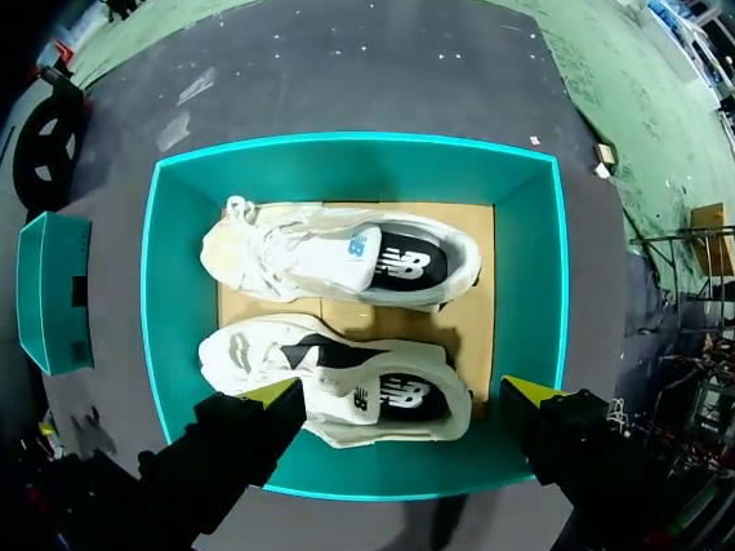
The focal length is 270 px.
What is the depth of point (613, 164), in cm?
116.4
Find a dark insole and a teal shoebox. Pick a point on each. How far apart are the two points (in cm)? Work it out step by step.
Dark insole: at (411, 263), depth ≈ 23.1 cm
Teal shoebox: at (311, 167), depth ≈ 21.7 cm
Offset across the image ≈ 12.3 cm
Depth offset = 23.1 − 21.7 = 1.4 cm
Total distance = √(offset across the image² + depth offset²) = √(12.3² + 1.4²) = 12.4 cm
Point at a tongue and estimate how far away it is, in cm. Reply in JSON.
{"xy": [342, 261], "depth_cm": 22.5}
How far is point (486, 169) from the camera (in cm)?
22.1
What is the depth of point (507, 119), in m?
1.143
